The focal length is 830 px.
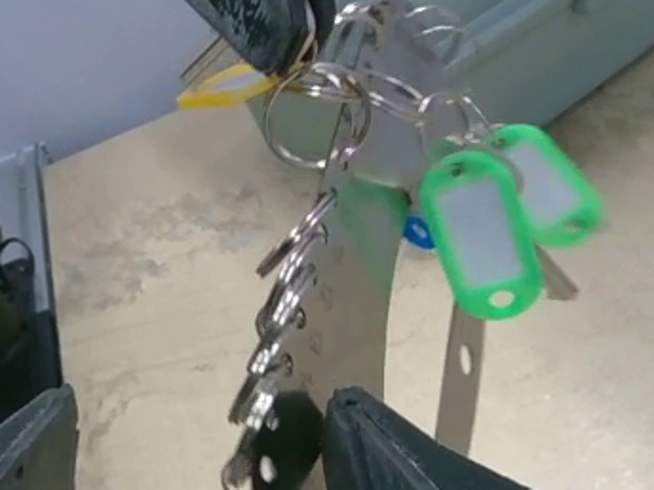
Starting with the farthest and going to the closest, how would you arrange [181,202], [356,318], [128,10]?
[128,10], [181,202], [356,318]

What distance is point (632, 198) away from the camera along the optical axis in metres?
0.543

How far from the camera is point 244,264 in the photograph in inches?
23.17

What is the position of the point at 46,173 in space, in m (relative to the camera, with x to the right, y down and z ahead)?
(-0.271, -0.068, 0.765)

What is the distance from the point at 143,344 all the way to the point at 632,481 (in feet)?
0.998

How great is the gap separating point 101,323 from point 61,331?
0.103 ft

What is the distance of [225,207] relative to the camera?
2.123 feet

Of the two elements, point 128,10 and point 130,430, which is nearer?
point 130,430

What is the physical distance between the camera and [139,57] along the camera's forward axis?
779mm

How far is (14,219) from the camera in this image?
0.709m

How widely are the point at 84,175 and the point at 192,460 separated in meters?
0.367

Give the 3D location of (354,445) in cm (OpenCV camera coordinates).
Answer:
(0.3, 2.8, 12.0)

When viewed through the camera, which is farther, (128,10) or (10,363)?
(128,10)

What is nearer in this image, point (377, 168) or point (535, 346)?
point (377, 168)

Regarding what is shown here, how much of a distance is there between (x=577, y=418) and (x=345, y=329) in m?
0.307

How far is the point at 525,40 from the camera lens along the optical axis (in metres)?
0.545

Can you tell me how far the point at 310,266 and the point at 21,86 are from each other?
689 mm

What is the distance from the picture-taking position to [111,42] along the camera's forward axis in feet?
2.498

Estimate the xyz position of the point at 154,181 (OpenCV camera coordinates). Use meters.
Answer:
(-0.151, -0.055, 0.705)

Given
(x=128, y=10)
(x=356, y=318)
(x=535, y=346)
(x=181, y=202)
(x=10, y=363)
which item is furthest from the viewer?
(x=128, y=10)

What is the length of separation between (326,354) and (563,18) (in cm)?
46.7

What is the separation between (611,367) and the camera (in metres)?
0.452

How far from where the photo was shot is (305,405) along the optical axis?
0.143 meters
